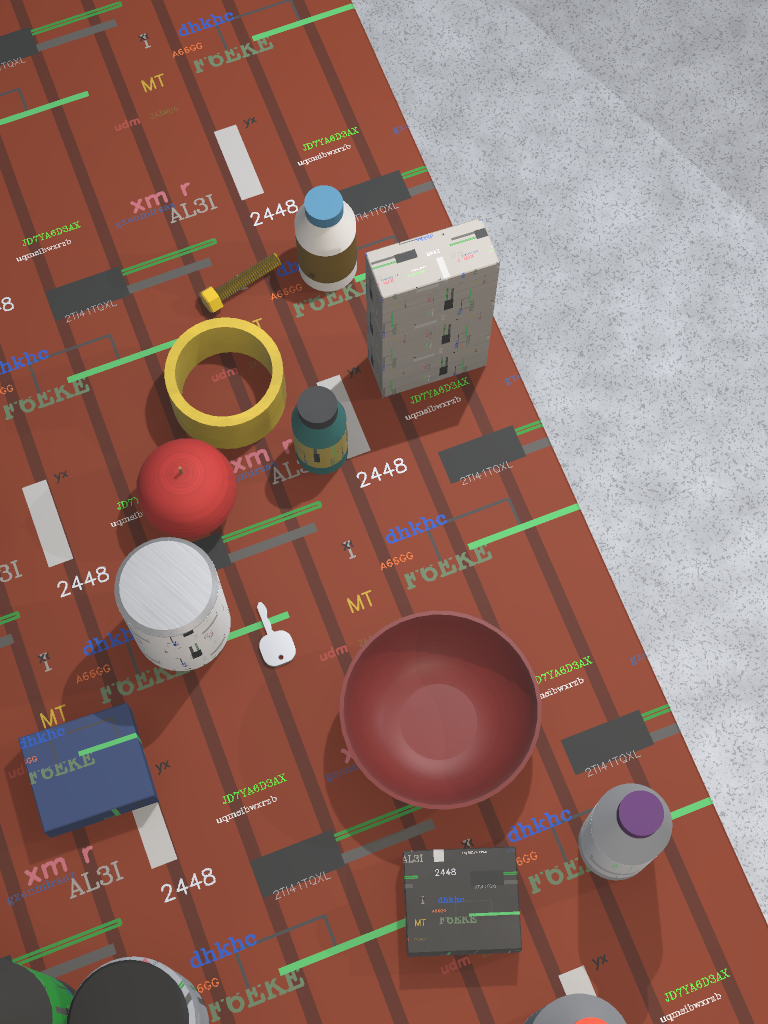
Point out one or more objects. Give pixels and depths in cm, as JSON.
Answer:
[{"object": "box", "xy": [88, 770], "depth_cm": 126.3}]

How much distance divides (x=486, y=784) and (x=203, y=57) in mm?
675

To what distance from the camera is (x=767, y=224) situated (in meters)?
2.16

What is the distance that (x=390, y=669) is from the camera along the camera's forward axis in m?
1.30

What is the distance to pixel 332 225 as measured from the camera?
1336 mm

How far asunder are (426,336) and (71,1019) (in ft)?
1.80

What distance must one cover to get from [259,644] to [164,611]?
122 mm

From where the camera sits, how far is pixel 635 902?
1260 mm

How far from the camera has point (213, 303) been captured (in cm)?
139.9

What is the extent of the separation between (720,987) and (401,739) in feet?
0.95

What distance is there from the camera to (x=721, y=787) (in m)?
1.93

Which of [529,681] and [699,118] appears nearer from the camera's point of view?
[529,681]

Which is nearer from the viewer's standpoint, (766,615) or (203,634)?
(203,634)

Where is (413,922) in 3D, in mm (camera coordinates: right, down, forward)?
(21, 292, 1227)

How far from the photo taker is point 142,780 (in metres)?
1.26

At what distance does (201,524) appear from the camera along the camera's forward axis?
1.30 m

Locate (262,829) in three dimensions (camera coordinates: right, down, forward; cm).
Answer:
(-9.0, 23.5, 127.8)
